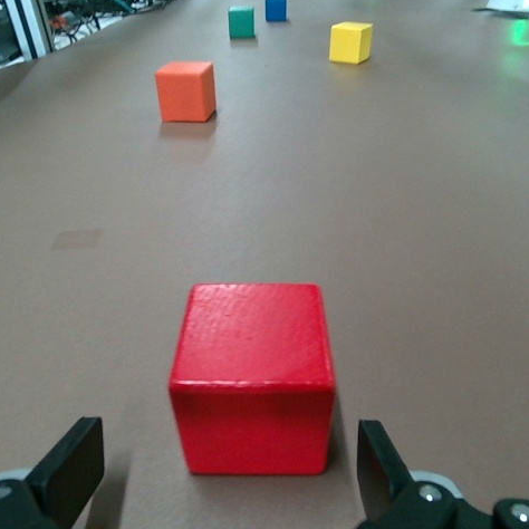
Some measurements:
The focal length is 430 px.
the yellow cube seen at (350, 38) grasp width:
5.9 centimetres.
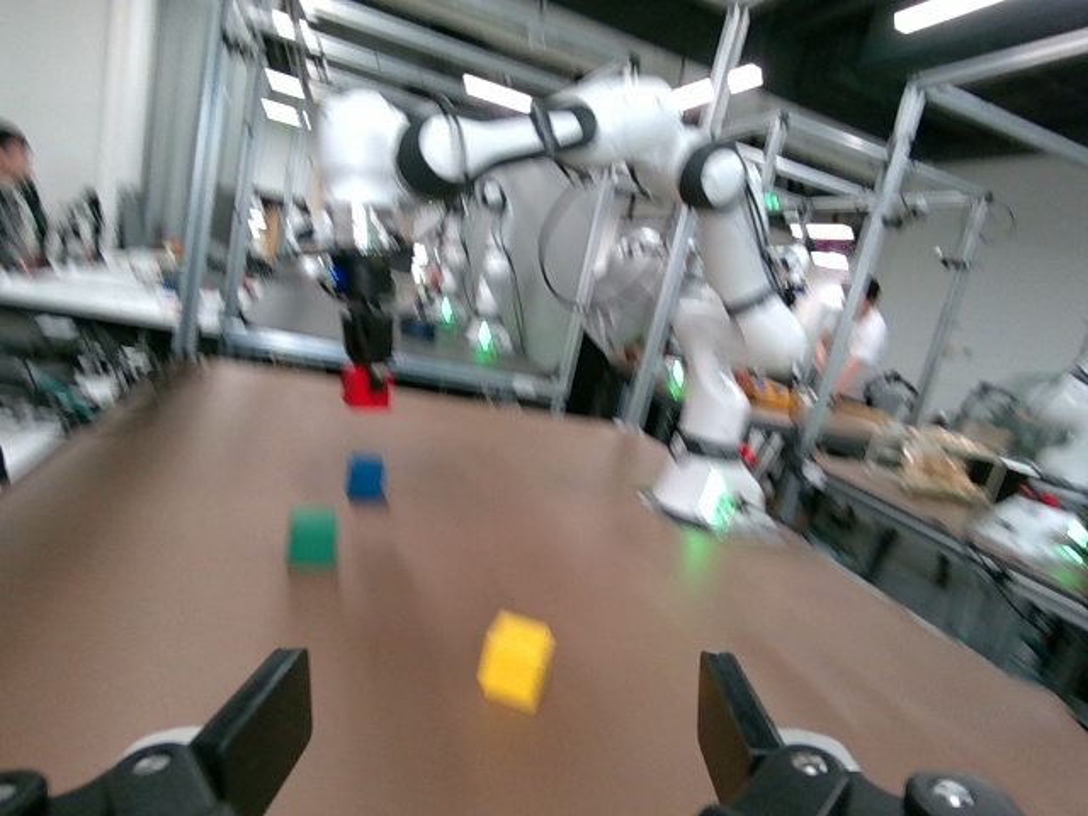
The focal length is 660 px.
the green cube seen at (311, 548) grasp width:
4.7 centimetres.
